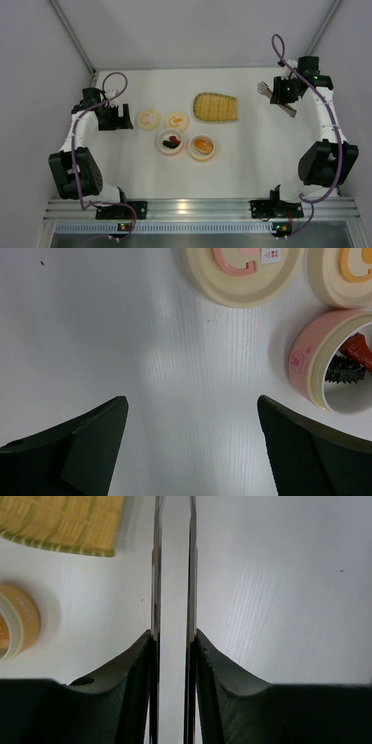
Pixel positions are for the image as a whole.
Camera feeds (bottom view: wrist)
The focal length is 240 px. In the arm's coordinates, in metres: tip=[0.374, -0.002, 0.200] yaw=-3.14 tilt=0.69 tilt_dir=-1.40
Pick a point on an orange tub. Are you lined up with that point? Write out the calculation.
Orange tub: pixel (6, 622)
Going straight down, the gripper lands at: (192, 588)
Error right in the picture ≈ -0.248 m
Error up in the picture ≈ -0.048 m
Picture right, in the arm's axes = (cos(yaw), sin(yaw)) = (cos(-3.14), sin(-3.14)) = (-1.000, -0.002)
Picture up, in the arm's axes = (-sin(yaw), cos(yaw)) = (0.002, -1.000)
Move = error right × picture right + error up × picture up = -0.248 × (-1.000, -0.002) + (-0.048) × (0.002, -1.000) = (0.248, 0.048) m
Target = tip + move = (0.374, -0.002) + (0.248, 0.048) = (0.622, 0.046) m
Distance to move = √(0.248² + 0.048²) = 0.253 m
Lined up (within 0.02 m)? 0.253 ≥ 0.02, so no
